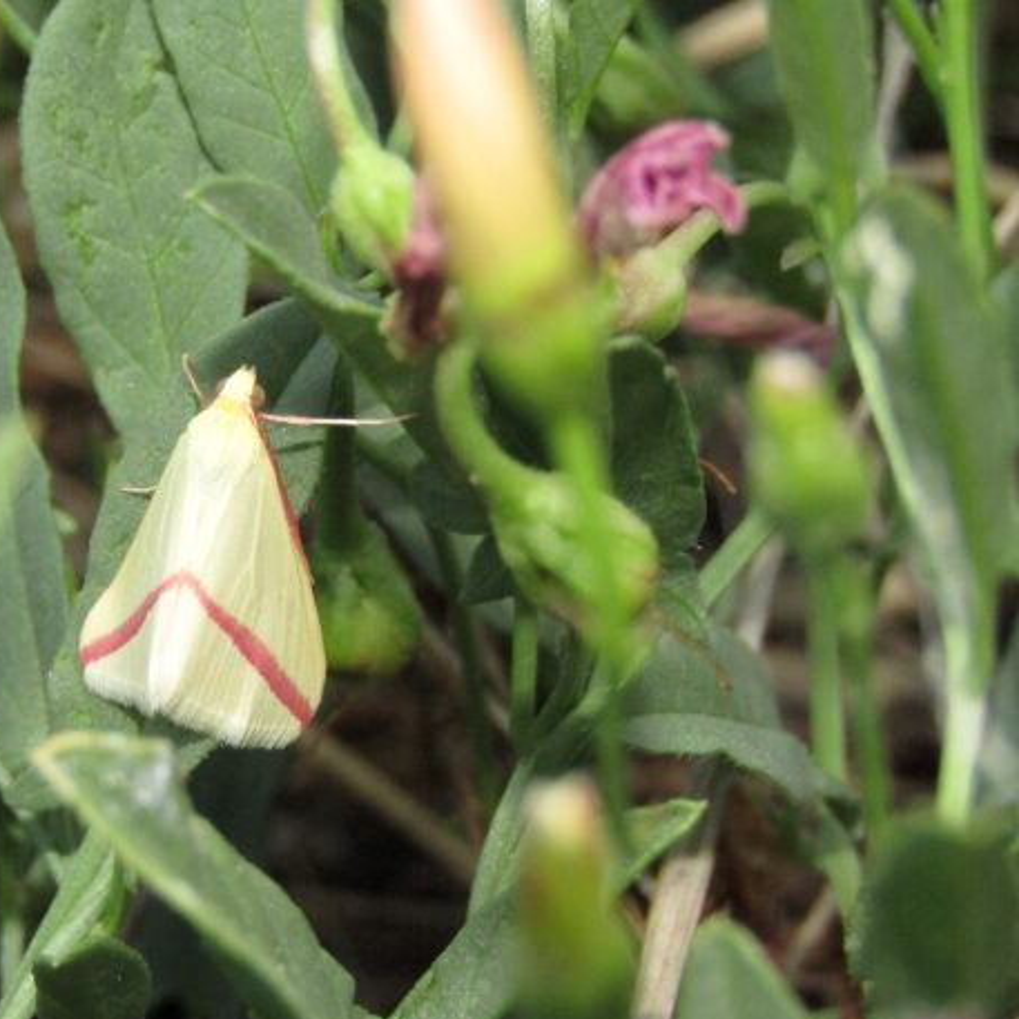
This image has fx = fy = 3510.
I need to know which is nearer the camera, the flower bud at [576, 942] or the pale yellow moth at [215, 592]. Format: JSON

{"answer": "flower bud"}

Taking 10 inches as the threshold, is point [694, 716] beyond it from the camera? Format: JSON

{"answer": false}

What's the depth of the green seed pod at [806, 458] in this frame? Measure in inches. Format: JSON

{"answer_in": 4.5}

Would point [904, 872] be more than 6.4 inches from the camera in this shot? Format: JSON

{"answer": false}

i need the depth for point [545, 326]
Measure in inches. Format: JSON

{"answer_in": 4.3}

